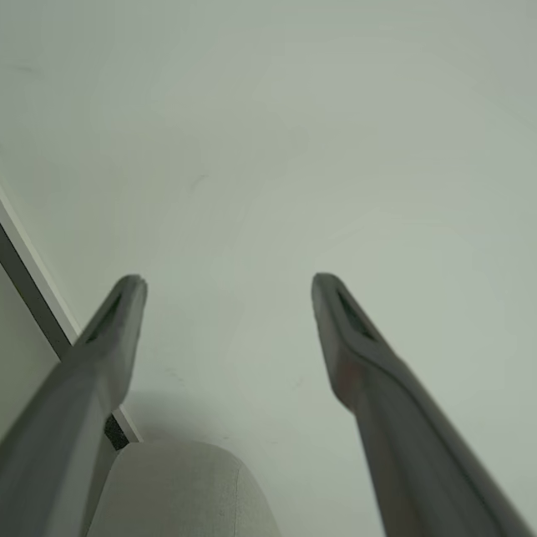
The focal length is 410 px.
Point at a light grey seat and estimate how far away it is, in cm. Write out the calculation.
Location: (182, 492)
Endpoints: (103, 489), (260, 489)
Span in the image = 260 - 103 = 157 px
Physical span: about 25.8 cm
Distance = focal length * physical span / span in the image = 410 * 25.8 / 157 = 67.4 cm
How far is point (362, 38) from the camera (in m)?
0.49
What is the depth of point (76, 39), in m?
0.52
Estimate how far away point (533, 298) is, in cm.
63.4
